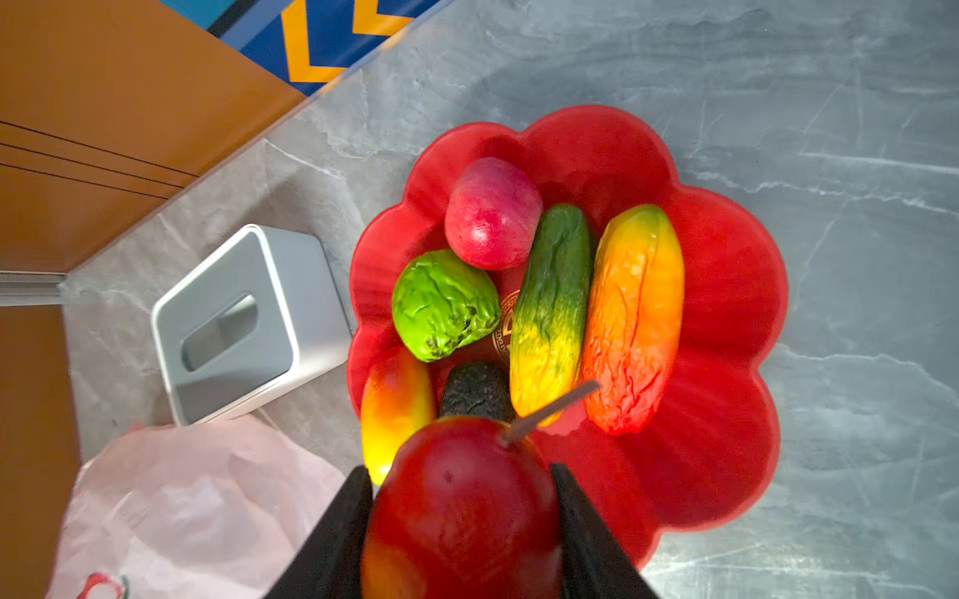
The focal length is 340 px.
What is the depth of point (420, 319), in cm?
20.1
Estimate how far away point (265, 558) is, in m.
0.199
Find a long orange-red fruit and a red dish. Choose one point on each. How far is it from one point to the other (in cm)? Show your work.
Long orange-red fruit: at (634, 321), depth: about 16.8 cm
Red dish: at (677, 477), depth: about 17.7 cm
Gap across the image: about 8.3 cm
Depth gap = 17.7 - 16.8 = 0.9 cm
Total distance = sqrt(gap across the image^2 + depth gap^2) = sqrt(8.3^2 + 0.9^2) = 8.3 cm
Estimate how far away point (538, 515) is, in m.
0.073
